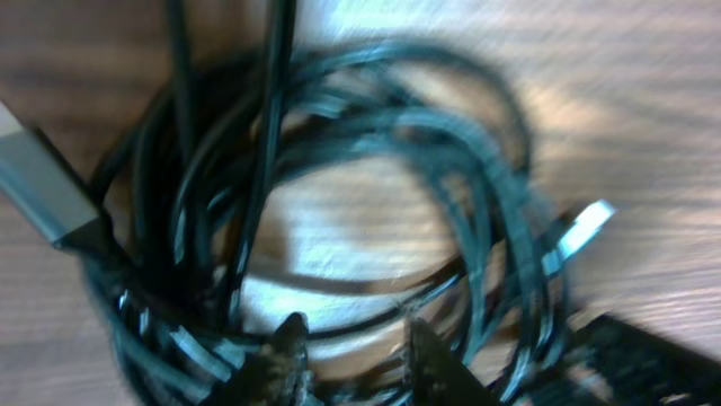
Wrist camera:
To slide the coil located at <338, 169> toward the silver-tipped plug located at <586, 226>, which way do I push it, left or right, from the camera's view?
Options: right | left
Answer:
right
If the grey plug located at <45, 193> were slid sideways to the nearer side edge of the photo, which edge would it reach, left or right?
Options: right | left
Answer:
left
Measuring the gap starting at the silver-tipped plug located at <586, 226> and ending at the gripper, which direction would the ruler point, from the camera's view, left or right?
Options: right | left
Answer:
left
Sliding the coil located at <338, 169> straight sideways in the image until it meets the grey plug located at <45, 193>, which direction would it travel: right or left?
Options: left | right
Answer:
left
